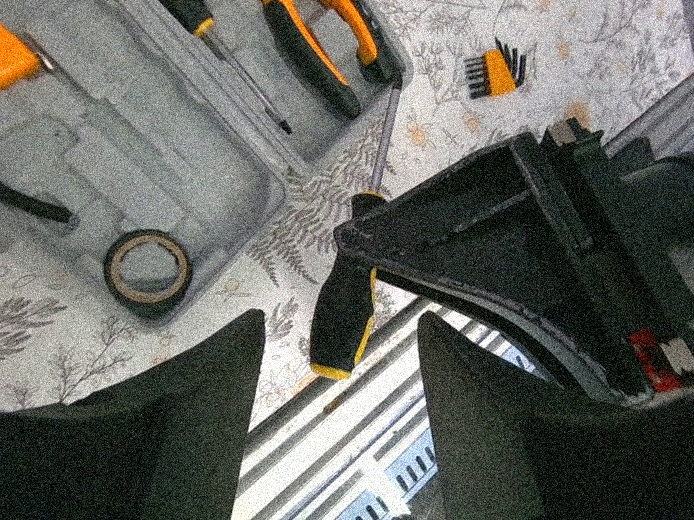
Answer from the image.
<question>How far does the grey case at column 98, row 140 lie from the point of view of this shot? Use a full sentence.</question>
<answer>The camera is separated from the grey case at column 98, row 140 by 217 millimeters.</answer>
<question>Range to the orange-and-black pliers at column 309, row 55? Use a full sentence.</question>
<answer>The distance between the camera and the orange-and-black pliers at column 309, row 55 comes out to 258 millimeters.</answer>
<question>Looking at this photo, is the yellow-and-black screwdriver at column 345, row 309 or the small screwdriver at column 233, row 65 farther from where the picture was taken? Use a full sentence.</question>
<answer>Between the yellow-and-black screwdriver at column 345, row 309 and the small screwdriver at column 233, row 65, the one lying at greater depth is the small screwdriver.</answer>
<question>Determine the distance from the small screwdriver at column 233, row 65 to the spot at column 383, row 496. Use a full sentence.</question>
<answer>The small screwdriver at column 233, row 65 and the spot at column 383, row 496 are 327 millimeters apart.</answer>
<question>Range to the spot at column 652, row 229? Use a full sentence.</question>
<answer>The estimated depth of the spot at column 652, row 229 from the camera is 133 millimeters.</answer>
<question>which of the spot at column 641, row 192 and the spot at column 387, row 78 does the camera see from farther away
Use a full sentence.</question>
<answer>As for the spot at column 641, row 192 and the spot at column 387, row 78, the farther away is the spot at column 387, row 78.</answer>
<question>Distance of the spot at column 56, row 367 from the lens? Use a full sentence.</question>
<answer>As far as I can tell, the spot at column 56, row 367 is 229 millimeters from the camera.</answer>
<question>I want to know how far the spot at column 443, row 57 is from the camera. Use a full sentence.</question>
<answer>The camera depth at the spot at column 443, row 57 is 334 millimeters.</answer>
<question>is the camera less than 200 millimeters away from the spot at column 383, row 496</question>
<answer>No</answer>
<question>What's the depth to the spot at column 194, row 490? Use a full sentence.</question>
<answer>The spot at column 194, row 490 is at a depth of 81 millimeters.</answer>
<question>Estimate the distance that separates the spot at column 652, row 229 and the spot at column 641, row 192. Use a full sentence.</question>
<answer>The actual distance between the spot at column 652, row 229 and the spot at column 641, row 192 is close to 23 millimeters.</answer>
